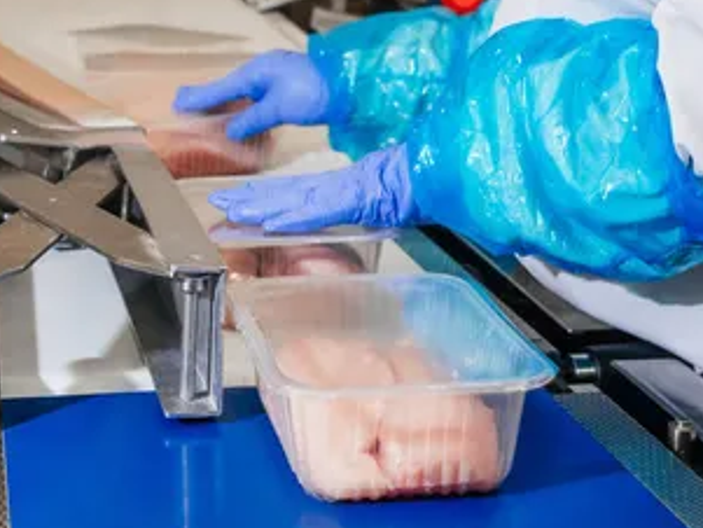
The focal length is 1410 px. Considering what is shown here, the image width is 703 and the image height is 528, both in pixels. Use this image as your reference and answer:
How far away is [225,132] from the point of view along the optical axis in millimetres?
1531

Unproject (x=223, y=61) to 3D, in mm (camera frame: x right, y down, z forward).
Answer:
(-168, -264, 1824)

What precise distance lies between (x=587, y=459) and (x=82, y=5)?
159cm

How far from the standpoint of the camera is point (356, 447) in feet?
2.87

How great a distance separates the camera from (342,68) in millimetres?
1514

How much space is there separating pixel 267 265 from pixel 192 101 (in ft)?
1.36

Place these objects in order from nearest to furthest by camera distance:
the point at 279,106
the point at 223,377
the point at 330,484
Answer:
the point at 330,484 → the point at 223,377 → the point at 279,106

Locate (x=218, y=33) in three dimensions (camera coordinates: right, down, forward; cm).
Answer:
(-20, -34, 209)

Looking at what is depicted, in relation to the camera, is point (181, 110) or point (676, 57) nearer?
point (676, 57)

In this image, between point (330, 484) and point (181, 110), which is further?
point (181, 110)

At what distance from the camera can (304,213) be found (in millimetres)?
1168

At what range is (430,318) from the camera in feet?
3.49

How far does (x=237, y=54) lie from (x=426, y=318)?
36.0 inches

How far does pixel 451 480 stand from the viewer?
899mm

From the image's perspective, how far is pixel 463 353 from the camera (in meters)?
1.01

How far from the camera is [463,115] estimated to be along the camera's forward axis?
1.06 metres

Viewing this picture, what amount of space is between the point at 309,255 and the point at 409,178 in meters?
0.12

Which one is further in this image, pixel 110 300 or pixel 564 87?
pixel 110 300

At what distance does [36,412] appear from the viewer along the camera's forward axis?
984 mm

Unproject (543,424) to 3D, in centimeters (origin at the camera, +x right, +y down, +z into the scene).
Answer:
(14, 11, 102)

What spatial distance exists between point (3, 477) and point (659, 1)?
57 centimetres

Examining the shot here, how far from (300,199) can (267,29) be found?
1.02 meters

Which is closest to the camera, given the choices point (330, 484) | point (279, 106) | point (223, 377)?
point (330, 484)
